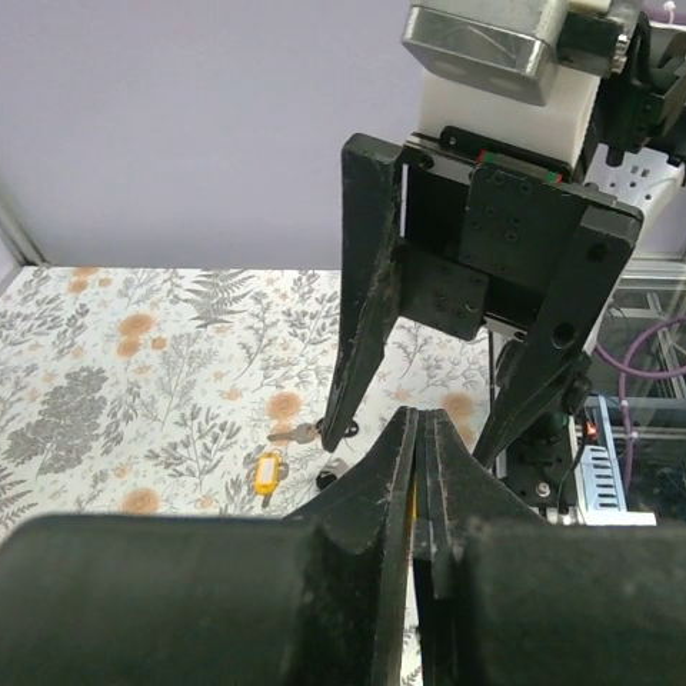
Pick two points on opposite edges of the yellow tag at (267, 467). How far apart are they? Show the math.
Physical size ≈ 4.7 cm
Edge pixels: (266, 495), (269, 452)
Size in the image = √((269 − 266)² + (495 − 452)²) = 43 px
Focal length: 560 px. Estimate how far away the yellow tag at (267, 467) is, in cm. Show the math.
Depth = focal length × physical size / size in the image = 560 × 4.7 / 43 = 61.2 cm
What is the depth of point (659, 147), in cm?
47.6
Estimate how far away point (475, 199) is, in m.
0.201
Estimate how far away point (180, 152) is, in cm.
74.7
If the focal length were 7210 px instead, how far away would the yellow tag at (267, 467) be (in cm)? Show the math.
Depth = focal length × physical size / size in the image = 7210 × 4.7 / 43 = 788.1 cm
